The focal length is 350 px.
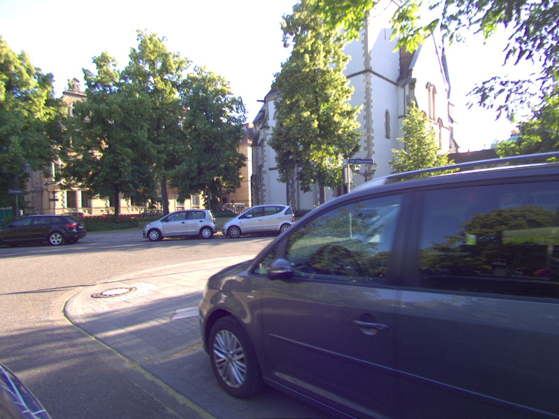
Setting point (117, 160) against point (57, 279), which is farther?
point (117, 160)

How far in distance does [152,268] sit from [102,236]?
496 inches

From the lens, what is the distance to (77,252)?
1299 centimetres

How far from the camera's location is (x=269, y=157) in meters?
36.1

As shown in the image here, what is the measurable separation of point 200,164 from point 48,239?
853 centimetres

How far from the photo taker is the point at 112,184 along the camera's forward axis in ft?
78.1

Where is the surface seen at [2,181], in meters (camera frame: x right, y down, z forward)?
(-15.10, -1.52, 19.35)

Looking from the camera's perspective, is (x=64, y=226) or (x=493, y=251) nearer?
(x=493, y=251)

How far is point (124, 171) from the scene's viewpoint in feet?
79.0

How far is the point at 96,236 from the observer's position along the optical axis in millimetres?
20586

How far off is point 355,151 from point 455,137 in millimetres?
38760

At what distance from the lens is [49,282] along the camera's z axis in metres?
7.91

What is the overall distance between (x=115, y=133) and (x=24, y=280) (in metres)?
19.0

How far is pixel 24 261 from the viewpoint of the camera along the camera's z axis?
11.4 meters

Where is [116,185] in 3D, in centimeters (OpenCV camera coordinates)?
(-1199, -168, 2587)

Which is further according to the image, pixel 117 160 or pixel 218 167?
pixel 117 160

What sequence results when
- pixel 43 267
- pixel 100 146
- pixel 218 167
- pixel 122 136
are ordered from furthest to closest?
1. pixel 100 146
2. pixel 122 136
3. pixel 218 167
4. pixel 43 267

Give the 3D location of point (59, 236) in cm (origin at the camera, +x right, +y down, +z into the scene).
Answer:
(-995, 117, 1597)

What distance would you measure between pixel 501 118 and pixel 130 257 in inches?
458

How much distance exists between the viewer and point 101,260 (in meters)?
11.2

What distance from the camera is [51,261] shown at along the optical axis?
36.3 ft

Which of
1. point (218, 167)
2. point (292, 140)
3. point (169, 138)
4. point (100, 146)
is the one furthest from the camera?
point (169, 138)

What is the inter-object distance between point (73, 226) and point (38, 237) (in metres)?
1.41
